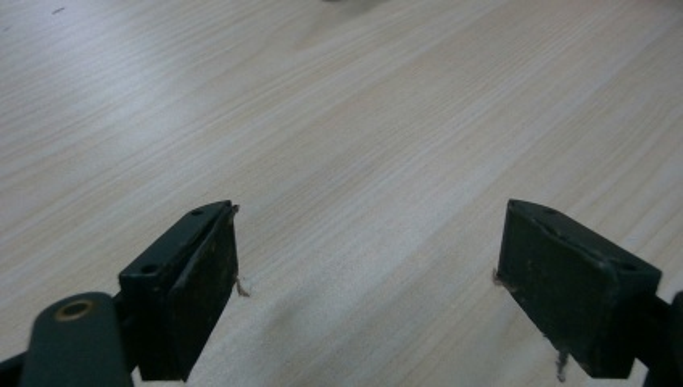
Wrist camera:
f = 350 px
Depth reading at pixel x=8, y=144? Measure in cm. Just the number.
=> 17.2
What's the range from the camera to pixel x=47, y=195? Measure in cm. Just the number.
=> 15.4
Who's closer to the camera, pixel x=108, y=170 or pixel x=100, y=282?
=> pixel x=100, y=282
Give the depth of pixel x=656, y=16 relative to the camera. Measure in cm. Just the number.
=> 21.1
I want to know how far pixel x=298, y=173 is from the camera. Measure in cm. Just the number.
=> 15.6
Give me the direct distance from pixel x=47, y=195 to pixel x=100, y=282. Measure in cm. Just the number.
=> 5.6
